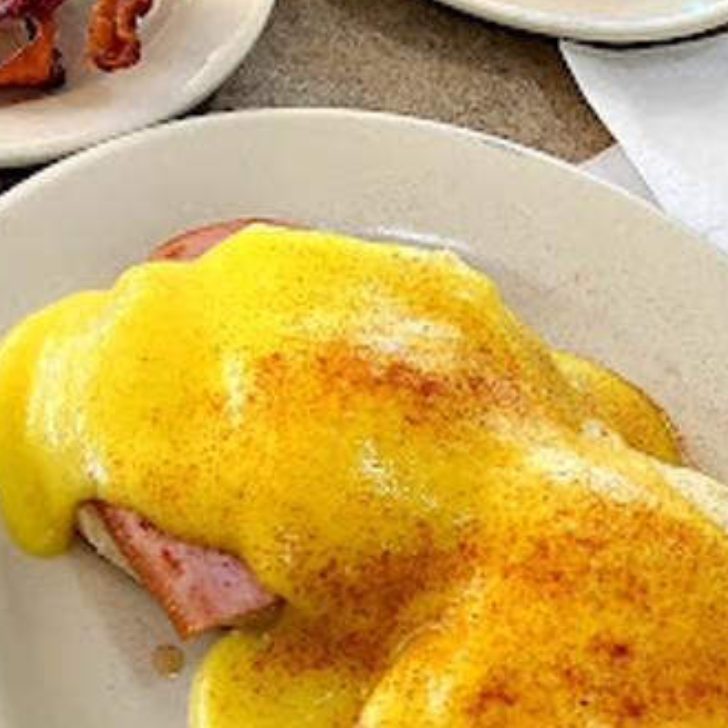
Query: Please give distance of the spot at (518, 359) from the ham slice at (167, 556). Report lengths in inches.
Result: 4.0
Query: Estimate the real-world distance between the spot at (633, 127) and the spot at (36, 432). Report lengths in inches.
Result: 10.4
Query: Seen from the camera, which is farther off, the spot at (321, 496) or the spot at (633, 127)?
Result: spot at (633, 127)
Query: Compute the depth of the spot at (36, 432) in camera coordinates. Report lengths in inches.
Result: 22.1
